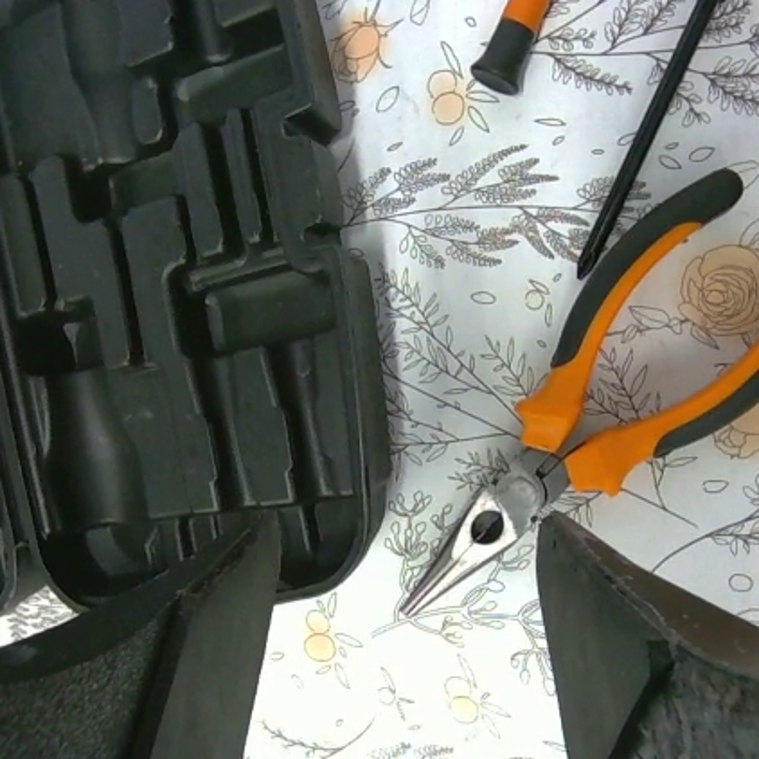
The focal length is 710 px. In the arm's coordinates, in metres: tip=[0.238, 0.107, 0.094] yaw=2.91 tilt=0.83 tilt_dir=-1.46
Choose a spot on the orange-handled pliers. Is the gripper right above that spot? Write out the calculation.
Orange-handled pliers: pixel (504, 511)
Where the gripper would land: (492, 475)
Offset right in the picture ~ 0.004 m
Offset up in the picture ~ -0.010 m
Picture right, in the arm's axes = (cos(yaw), sin(yaw)) = (cos(2.91), sin(2.91)) = (-0.973, 0.230)
Picture up, in the arm's axes = (-sin(yaw), cos(yaw)) = (-0.230, -0.973)
Move = offset right * picture right + offset up * picture up = 0.004 * (-0.973, 0.230) + (-0.010) * (-0.230, -0.973) = (-0.002, 0.011) m
Target = tip + move = (0.238, 0.107) + (-0.002, 0.011) = (0.236, 0.118) m
Length of the move = sqrt((-0.002)**2 + 0.011**2) = 0.011 m
Lined up (within 0.02 m)? 0.011 < 0.02, so yes
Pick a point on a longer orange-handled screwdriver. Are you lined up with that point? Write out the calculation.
Longer orange-handled screwdriver: pixel (497, 71)
Where the gripper would land: (492, 475)
Offset right in the picture ~ 0.002 m
Offset up in the picture ~ 0.120 m
Picture right, in the arm's axes = (cos(yaw), sin(yaw)) = (cos(2.91), sin(2.91)) = (-0.973, 0.230)
Picture up, in the arm's axes = (-sin(yaw), cos(yaw)) = (-0.230, -0.973)
Move = offset right * picture right + offset up * picture up = 0.002 * (-0.973, 0.230) + 0.120 * (-0.230, -0.973) = (-0.030, -0.116) m
Target = tip + move = (0.238, 0.107) + (-0.030, -0.116) = (0.208, -0.009) m
Length of the move = sqrt((-0.030)**2 + (-0.116)**2) = 0.120 m
Lined up (within 0.02 m)? 0.120 >= 0.02, so no
